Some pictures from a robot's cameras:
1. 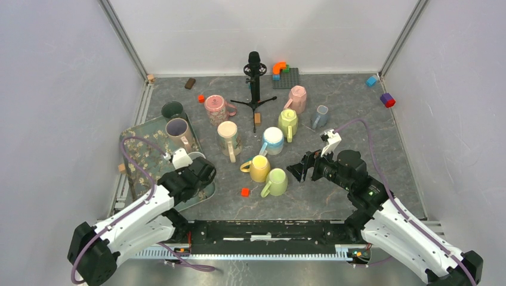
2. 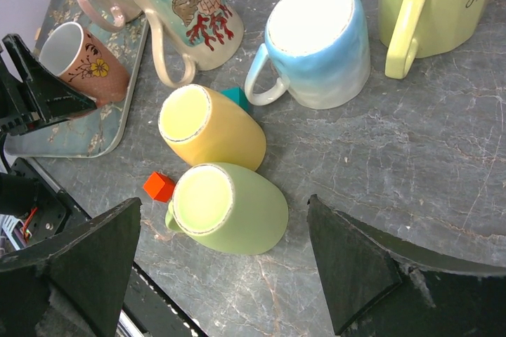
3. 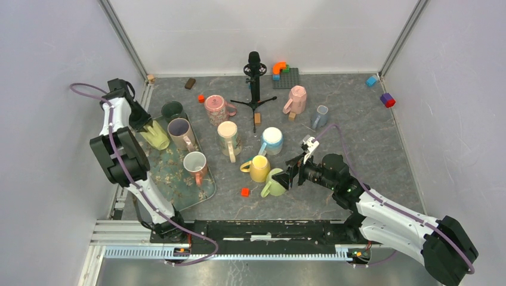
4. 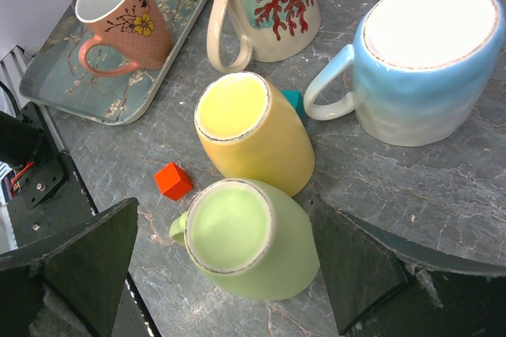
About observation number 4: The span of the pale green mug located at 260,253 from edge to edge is 2.7 inches.
